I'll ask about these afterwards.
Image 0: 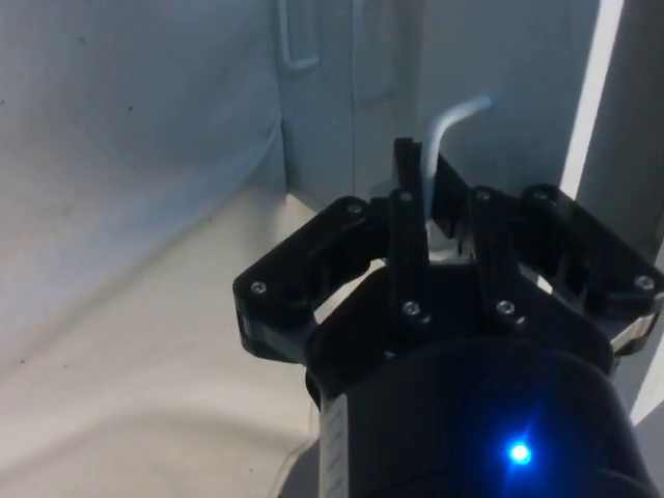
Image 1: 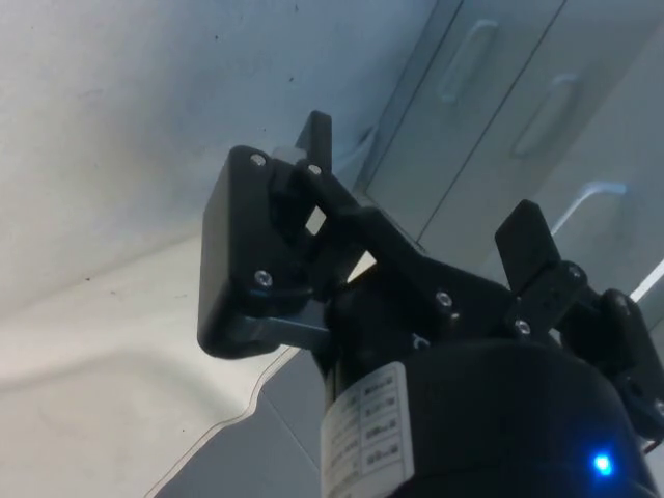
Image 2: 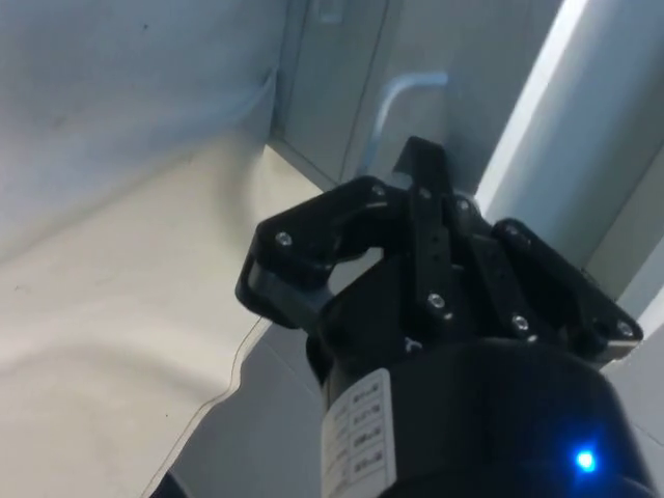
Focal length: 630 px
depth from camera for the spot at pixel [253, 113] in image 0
0.510 metres.
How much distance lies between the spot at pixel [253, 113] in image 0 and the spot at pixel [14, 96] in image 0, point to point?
0.176 metres.
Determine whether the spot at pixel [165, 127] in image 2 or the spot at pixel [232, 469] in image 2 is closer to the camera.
The spot at pixel [165, 127] in image 2.
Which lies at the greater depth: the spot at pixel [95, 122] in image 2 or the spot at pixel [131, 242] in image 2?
The spot at pixel [131, 242] in image 2.
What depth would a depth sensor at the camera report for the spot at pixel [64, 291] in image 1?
0.474 metres.
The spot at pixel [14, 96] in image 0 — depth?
0.397 metres.
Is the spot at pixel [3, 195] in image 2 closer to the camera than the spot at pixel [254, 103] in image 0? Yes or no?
Yes.
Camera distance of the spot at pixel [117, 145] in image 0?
0.454 metres.
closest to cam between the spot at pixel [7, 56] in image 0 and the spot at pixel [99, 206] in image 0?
The spot at pixel [7, 56] in image 0.
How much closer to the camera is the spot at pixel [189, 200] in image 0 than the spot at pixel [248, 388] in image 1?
0.280 metres.
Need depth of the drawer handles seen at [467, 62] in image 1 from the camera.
0.498 metres.
